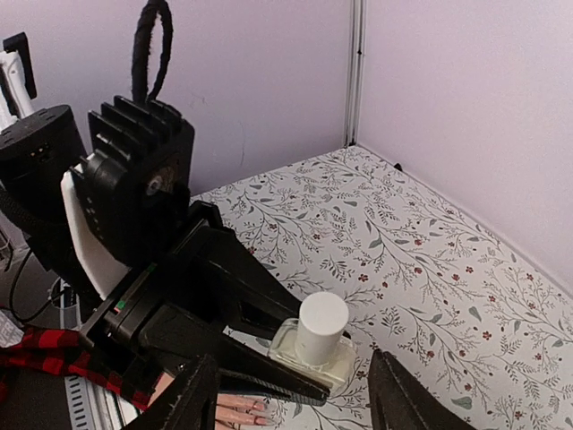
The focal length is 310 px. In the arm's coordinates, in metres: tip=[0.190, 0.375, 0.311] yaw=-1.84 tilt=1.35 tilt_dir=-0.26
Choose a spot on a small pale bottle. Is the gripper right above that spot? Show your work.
Small pale bottle: pixel (309, 344)
Where the gripper would land: (292, 388)
Gap right in the picture ≈ 0.007 m
Gap up in the picture ≈ 0.006 m
Picture right, in the arm's axes = (cos(yaw), sin(yaw)) = (cos(-1.84), sin(-1.84)) = (-0.266, -0.964)
Picture up, in the arm's axes = (-sin(yaw), cos(yaw)) = (0.964, -0.266)
Move = gap right · picture right + gap up · picture up = 0.007 · (-0.266, -0.964) + 0.006 · (0.964, -0.266) = (0.004, -0.008) m
Goal = tip + move = (0.190, 0.375) + (0.004, -0.008) = (0.194, 0.367) m
Distance to move = √(0.004² + (-0.008)²) = 0.009 m
Lined up (within 0.02 m)? 0.009 < 0.02, so yes
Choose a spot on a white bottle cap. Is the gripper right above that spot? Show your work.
White bottle cap: pixel (323, 315)
Where the gripper would land: (292, 388)
Gap right in the picture ≈ 0.011 m
Gap up in the picture ≈ 0.010 m
Picture right, in the arm's axes = (cos(yaw), sin(yaw)) = (cos(-1.84), sin(-1.84)) = (-0.266, -0.964)
Picture up, in the arm's axes = (-sin(yaw), cos(yaw)) = (0.964, -0.266)
Move = gap right · picture right + gap up · picture up = 0.011 · (-0.266, -0.964) + 0.010 · (0.964, -0.266) = (0.007, -0.013) m
Goal = tip + move = (0.190, 0.375) + (0.007, -0.013) = (0.197, 0.362) m
Distance to move = √(0.007² + (-0.013)²) = 0.015 m
Lined up (within 0.02 m)? 0.015 < 0.02, so yes
